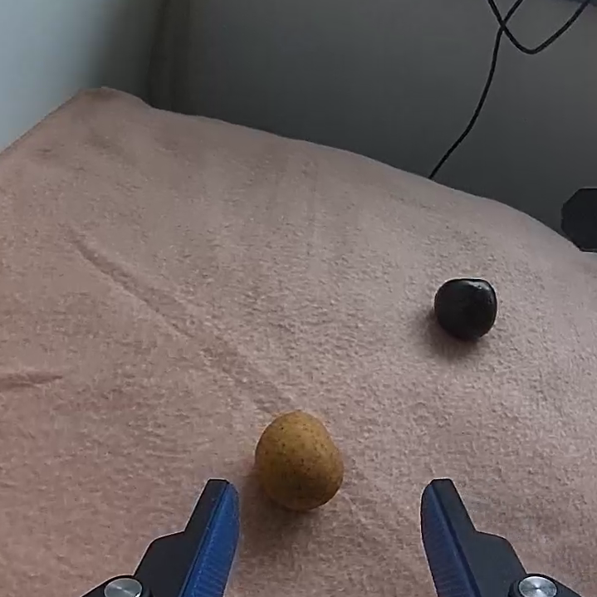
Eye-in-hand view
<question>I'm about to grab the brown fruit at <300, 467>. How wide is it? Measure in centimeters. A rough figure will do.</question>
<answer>I'd put it at 2 cm.</answer>
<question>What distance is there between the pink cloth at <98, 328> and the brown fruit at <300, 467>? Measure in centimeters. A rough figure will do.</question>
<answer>About 9 cm, straight-line.</answer>
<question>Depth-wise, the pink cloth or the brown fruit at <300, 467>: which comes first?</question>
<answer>The brown fruit sits closer.</answer>
